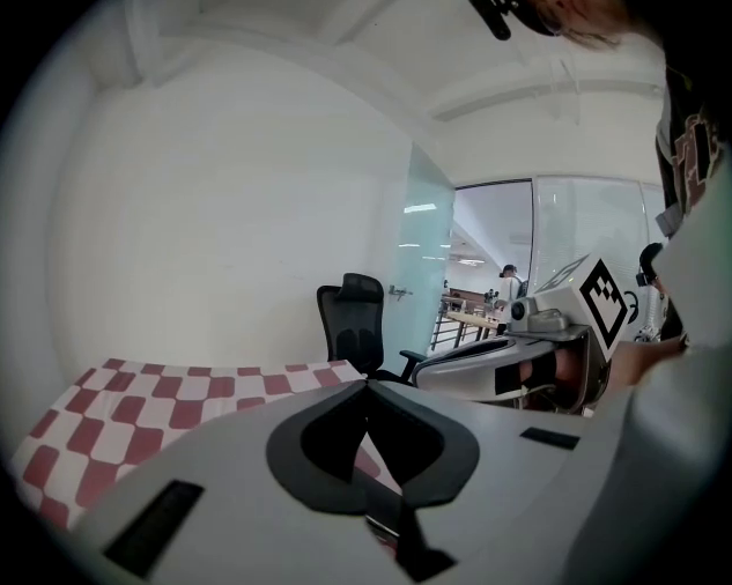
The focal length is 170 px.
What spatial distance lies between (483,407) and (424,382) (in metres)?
0.066

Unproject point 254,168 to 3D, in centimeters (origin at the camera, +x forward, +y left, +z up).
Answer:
(73.9, 60.2, 68.1)

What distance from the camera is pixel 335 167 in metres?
1.012

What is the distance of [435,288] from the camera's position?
1843 millimetres

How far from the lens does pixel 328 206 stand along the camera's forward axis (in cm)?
104.9

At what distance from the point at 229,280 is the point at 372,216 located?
104.0 cm

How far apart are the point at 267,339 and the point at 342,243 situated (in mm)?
782

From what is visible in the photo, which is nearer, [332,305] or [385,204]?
[332,305]

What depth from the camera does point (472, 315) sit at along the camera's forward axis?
261.6 centimetres

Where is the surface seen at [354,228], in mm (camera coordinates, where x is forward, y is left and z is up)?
(1192, 81, 455)

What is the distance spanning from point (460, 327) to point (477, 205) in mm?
1820

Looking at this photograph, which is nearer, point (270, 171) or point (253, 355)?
point (270, 171)

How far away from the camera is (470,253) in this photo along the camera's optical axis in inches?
116.00

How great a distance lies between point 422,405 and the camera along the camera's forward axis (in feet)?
0.226

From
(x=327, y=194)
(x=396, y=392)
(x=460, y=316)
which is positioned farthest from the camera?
(x=460, y=316)

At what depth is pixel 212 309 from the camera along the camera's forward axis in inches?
29.21

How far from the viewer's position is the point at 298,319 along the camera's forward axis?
41.33 inches

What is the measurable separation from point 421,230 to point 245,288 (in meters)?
1.491

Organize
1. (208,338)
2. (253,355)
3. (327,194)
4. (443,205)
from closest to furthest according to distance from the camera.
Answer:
(208,338)
(253,355)
(327,194)
(443,205)

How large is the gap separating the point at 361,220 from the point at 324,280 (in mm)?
511

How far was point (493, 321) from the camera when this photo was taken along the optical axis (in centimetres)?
221.5

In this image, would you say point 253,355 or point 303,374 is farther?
point 253,355

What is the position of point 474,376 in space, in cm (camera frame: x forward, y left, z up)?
(9.9, -7.2, -5.6)
